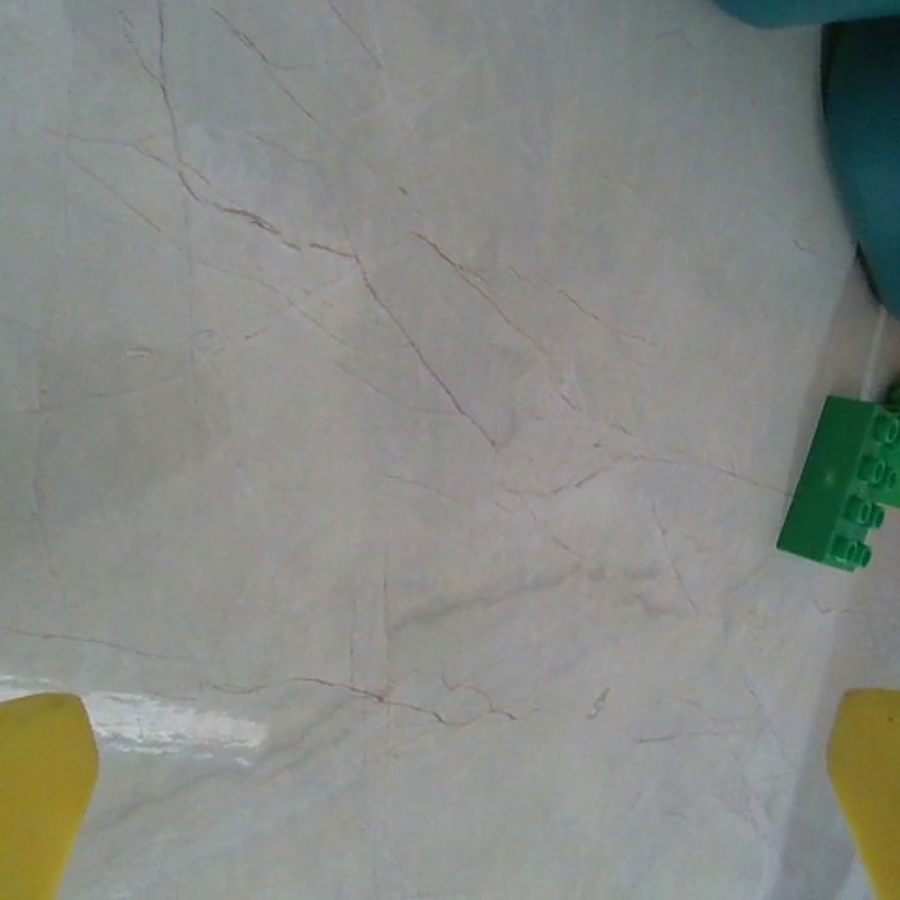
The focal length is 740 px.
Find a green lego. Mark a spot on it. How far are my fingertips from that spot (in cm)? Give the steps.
Where the fingertips would meet: pixel (460, 730), depth ≈ 9.3 cm
Green lego: pixel (859, 441), depth ≈ 27.2 cm
Forward = object depth − fingertip depth = 27.2 − 9.3 = 17.9 cm
Right of the fingertips ≈ 15.0 cm
Down from the fingertips ≈ -3.9 cm
Total distance = √(forward² + right² + down²) = √(17.9² + 15.0² + (-3.9)²) = 23.7 cm
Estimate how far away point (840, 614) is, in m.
0.35
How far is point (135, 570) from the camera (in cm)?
13.4
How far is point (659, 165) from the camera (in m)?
0.20
